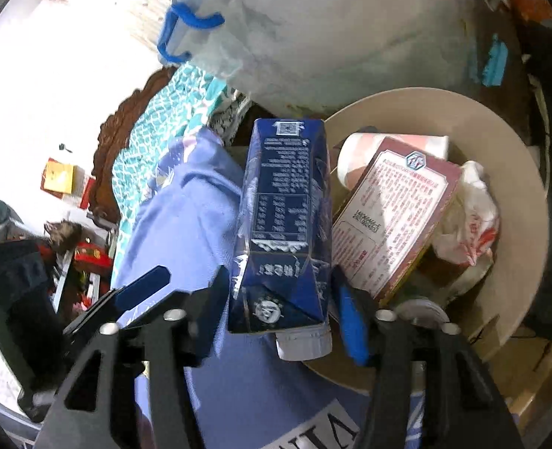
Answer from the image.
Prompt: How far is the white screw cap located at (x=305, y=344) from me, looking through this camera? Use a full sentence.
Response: The z-distance from the camera to the white screw cap located at (x=305, y=344) is 100 millimetres.

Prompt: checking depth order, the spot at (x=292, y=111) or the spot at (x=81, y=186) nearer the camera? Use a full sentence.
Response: From the camera's viewpoint, the closer of the spot at (x=292, y=111) and the spot at (x=81, y=186) is the spot at (x=292, y=111).

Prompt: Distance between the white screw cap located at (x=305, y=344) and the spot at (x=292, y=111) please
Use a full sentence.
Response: The 3D distance between the white screw cap located at (x=305, y=344) and the spot at (x=292, y=111) comes to 362 millimetres.

